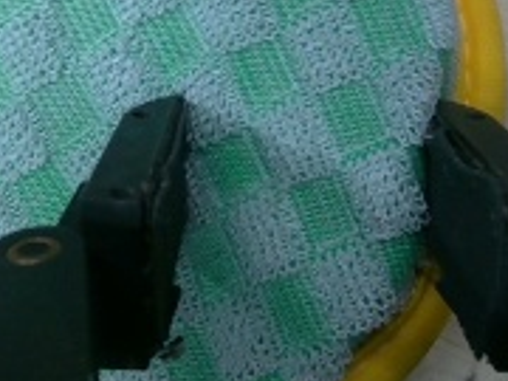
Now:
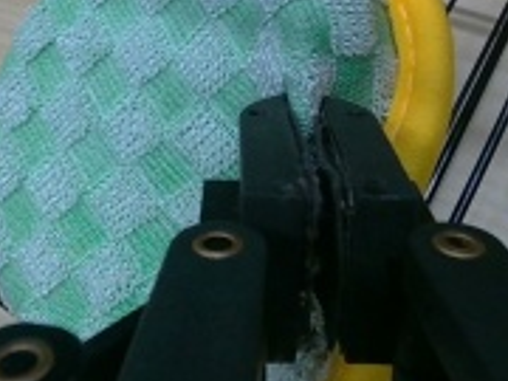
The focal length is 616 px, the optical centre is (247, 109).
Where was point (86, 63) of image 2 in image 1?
moved
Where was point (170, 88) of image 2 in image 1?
moved
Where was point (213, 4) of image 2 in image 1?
moved
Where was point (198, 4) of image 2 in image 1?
moved
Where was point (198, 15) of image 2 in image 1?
moved
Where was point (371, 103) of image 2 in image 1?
moved
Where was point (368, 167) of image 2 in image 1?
on the gripper
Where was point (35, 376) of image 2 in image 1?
on the gripper
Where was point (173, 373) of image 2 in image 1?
on the gripper
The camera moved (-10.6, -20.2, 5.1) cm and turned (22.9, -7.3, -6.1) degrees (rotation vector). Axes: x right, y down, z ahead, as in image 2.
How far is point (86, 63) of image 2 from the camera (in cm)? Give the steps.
Match in image 1: it moved, so can't triangulate
Depth ≈ 12.5 cm
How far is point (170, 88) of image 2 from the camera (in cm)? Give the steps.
Match in image 1: it moved, so can't triangulate
Depth ≈ 11.3 cm
